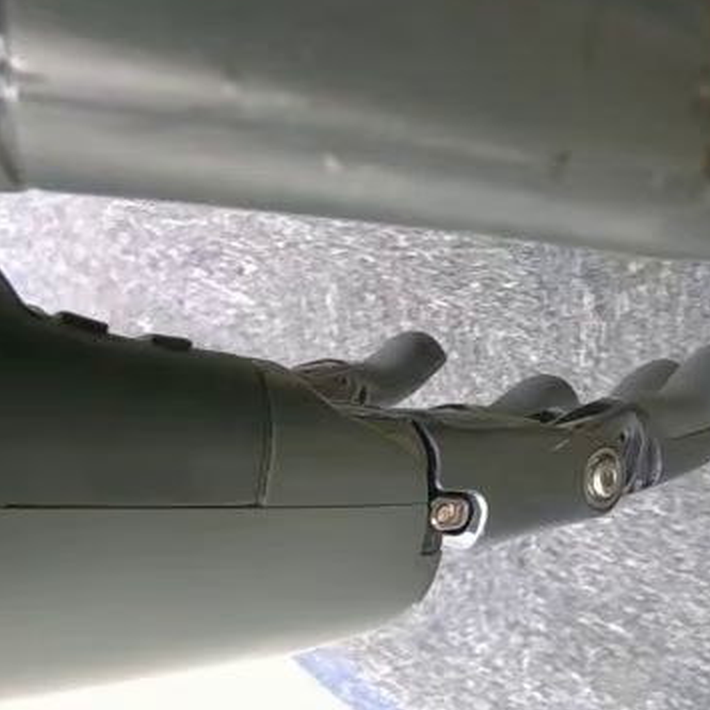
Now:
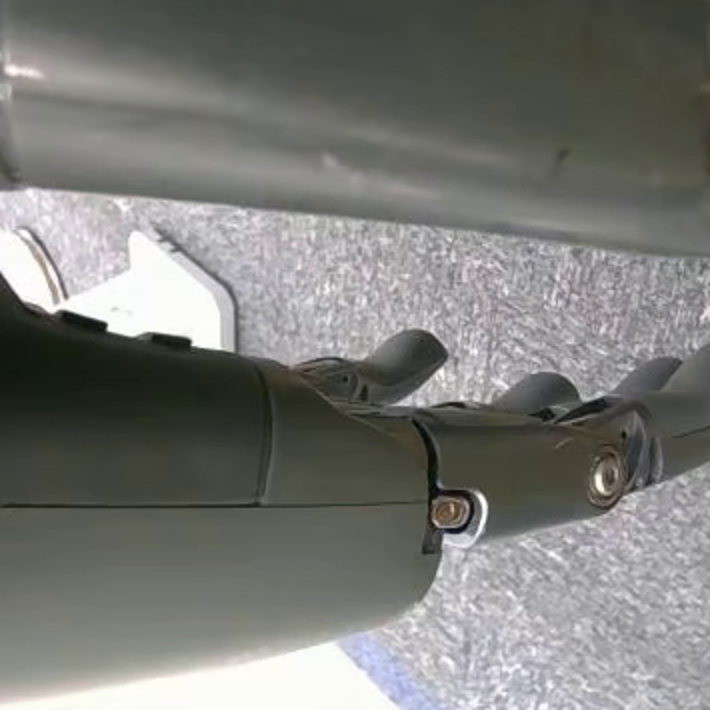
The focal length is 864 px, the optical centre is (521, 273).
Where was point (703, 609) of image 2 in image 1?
out of view
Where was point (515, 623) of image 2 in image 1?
[583, 706]
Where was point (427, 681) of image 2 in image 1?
out of view
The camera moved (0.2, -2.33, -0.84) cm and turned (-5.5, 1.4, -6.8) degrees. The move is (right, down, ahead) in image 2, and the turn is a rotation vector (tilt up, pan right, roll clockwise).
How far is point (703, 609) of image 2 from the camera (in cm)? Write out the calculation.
Same point in image 1: out of view, so can't triangulate
Depth by eye ≈ 109.4 cm
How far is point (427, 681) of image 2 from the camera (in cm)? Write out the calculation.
Same point in image 1: out of view, so can't triangulate
Depth by eye ≈ 168.6 cm
